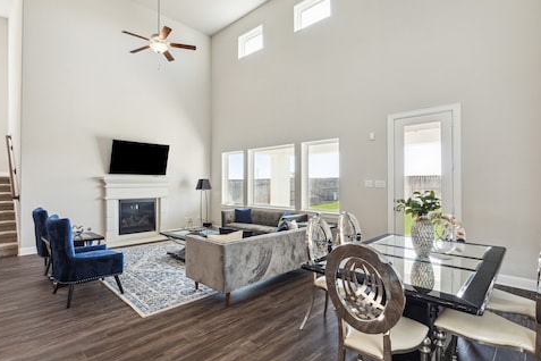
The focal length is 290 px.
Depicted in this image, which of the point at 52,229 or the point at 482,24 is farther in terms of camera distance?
the point at 482,24

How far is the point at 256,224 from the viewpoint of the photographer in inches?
265

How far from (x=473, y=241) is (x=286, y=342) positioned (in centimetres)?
322

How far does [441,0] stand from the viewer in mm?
4552

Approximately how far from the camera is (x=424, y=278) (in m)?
2.04

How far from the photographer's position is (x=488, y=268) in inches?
89.2

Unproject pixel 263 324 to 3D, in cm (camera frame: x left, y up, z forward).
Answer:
(8, -136, 280)

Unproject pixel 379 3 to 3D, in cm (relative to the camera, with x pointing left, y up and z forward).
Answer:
(-178, 296, 516)

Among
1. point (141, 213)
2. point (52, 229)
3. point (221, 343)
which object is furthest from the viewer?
point (141, 213)

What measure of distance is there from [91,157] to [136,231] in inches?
74.9

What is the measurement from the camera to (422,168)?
15.5 ft

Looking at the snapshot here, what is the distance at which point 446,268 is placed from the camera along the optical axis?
7.49 feet

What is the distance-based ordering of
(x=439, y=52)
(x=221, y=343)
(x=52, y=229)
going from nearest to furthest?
1. (x=221, y=343)
2. (x=52, y=229)
3. (x=439, y=52)

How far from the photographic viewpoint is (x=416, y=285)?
1.90 meters

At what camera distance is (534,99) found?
3.92 metres

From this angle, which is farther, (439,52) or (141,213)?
(141,213)

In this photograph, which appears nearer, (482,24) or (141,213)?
(482,24)

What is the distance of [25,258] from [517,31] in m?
7.97

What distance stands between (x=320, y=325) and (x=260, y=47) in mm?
6454

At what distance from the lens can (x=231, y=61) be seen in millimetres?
7711

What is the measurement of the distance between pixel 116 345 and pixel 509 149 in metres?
4.95

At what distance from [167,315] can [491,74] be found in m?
4.94

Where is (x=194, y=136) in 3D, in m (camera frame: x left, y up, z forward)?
(2.12, 1.19, 7.85)
